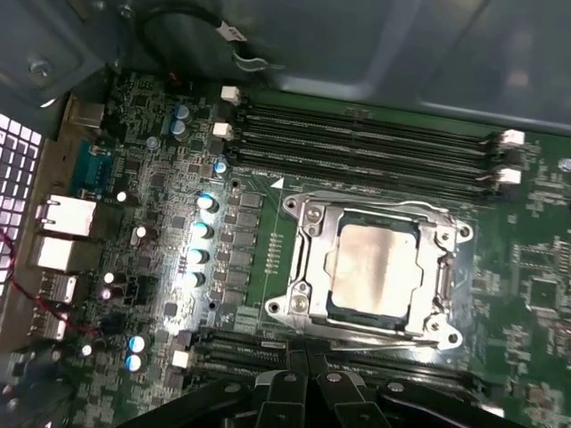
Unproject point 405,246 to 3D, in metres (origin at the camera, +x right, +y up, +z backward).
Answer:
(0.063, -0.014, -0.182)

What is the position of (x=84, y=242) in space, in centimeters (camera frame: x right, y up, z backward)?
(-9.8, -1.2, -17.3)

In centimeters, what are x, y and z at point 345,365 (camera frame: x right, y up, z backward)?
(3.1, -7.4, -18.0)

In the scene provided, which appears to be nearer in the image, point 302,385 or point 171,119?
point 302,385

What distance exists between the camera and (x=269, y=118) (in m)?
0.20

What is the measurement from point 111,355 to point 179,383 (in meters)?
0.05

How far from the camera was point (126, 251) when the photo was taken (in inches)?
7.54

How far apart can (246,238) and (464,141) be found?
5.16 inches

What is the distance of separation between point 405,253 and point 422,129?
7.0 cm

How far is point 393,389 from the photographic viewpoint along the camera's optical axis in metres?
0.10

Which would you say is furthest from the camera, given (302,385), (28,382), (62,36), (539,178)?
(539,178)

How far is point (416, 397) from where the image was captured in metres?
0.10

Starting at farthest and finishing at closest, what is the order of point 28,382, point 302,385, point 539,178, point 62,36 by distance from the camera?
point 539,178 → point 28,382 → point 62,36 → point 302,385

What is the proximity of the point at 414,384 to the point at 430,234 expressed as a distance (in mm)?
94

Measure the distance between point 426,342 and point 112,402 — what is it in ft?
0.54

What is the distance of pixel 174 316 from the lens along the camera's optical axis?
18.7 cm

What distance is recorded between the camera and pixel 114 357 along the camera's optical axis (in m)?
0.18

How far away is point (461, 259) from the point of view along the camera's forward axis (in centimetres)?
18.9

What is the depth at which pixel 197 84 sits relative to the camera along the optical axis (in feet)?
0.67

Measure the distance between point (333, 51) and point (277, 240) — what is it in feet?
0.32

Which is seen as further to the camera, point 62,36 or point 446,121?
point 446,121

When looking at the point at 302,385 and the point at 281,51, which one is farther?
the point at 281,51

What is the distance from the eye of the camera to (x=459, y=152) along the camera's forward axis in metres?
0.19
